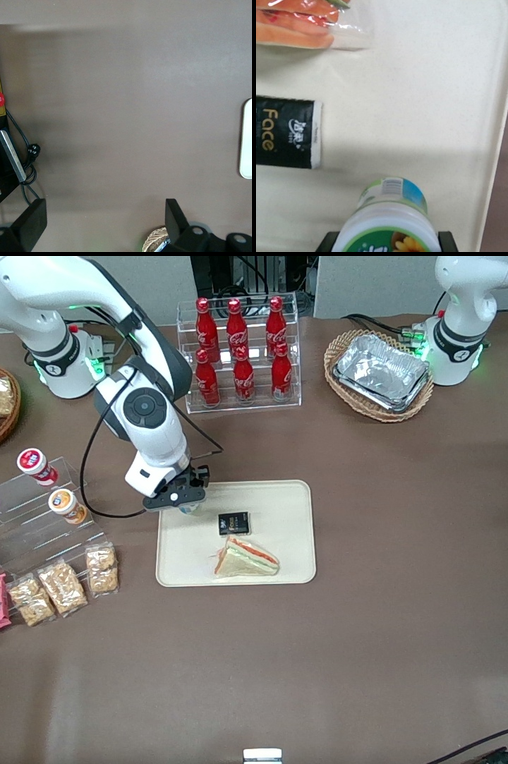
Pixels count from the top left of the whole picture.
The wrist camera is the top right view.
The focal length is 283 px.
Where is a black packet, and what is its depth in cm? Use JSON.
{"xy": [271, 130], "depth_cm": 21.2}
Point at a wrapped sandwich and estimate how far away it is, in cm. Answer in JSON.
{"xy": [274, 6], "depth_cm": 16.5}
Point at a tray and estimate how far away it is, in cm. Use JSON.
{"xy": [465, 79], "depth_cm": 23.7}
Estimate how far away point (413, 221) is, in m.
0.133
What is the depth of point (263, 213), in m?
0.253
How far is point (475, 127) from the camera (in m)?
0.243
